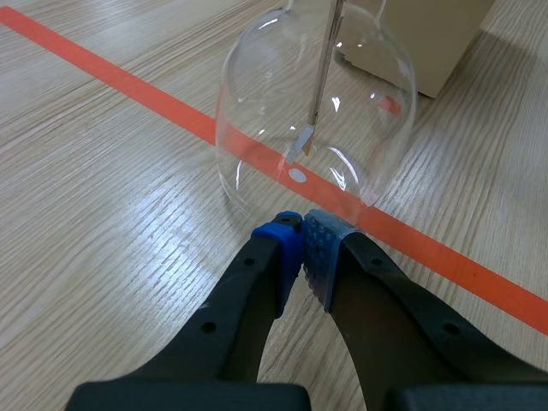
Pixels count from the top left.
- what depth is the point at column 51, row 362 at
- 136 millimetres.
- what depth is the point at column 169, row 166 at
- 203 millimetres.
- what depth is the point at column 189, row 32 at
- 296 millimetres.
- what depth is the point at column 309, row 251 at
- 118 millimetres.
- what depth is the point at column 340, row 175 at
- 211 millimetres.
- what depth is the point at column 449, row 242 at
- 193 millimetres.
